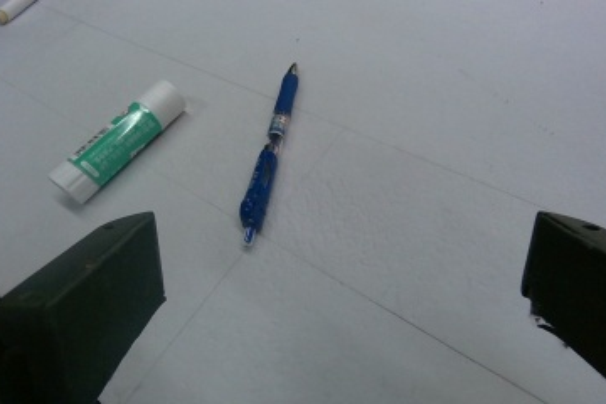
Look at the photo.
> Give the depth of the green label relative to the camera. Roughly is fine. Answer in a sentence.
In camera coordinates, the green label has a depth of 23 cm.
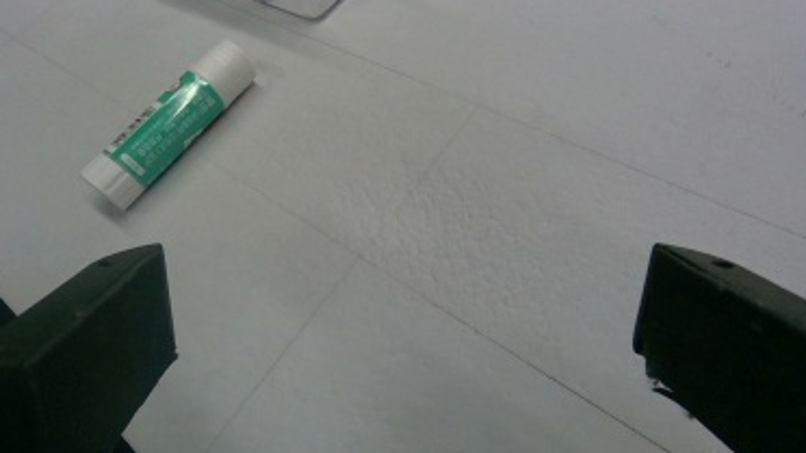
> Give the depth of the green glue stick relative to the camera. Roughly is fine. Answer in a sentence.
In camera coordinates, the green glue stick has a depth of 21 cm.
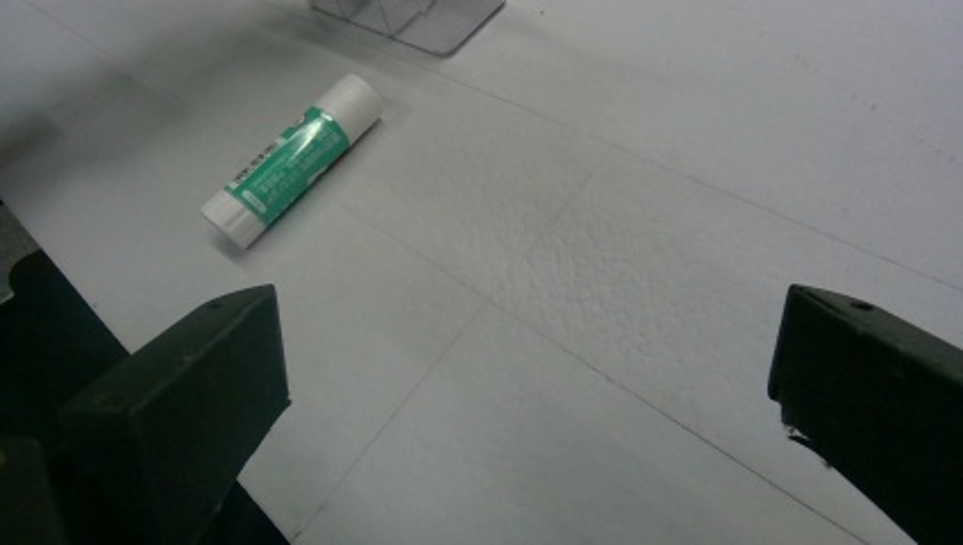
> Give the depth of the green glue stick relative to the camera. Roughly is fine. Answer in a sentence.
In camera coordinates, the green glue stick has a depth of 22 cm.
